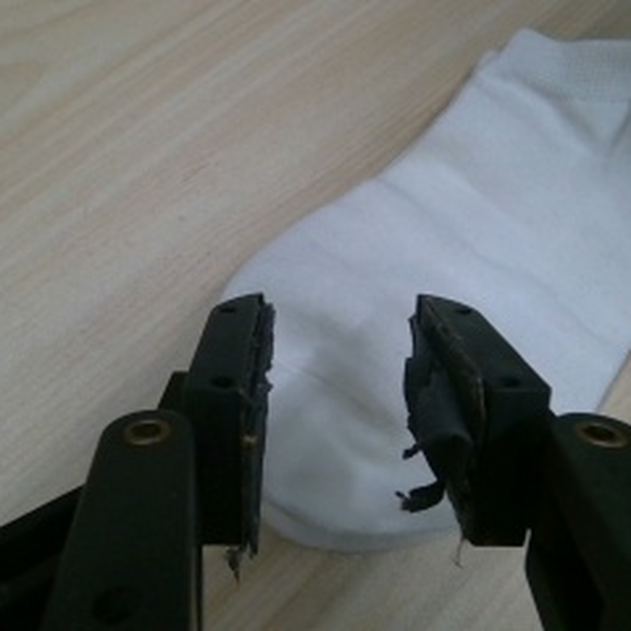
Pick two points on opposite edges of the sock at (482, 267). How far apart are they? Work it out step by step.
Actual size ~ 8.5 cm
Edges: (394, 164), (598, 401)
Apparent size = sqrt((598 - 394)**2 + (401 - 164)**2) = 313 px
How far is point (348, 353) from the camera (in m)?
0.135
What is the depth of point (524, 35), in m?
0.193
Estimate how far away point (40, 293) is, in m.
0.141
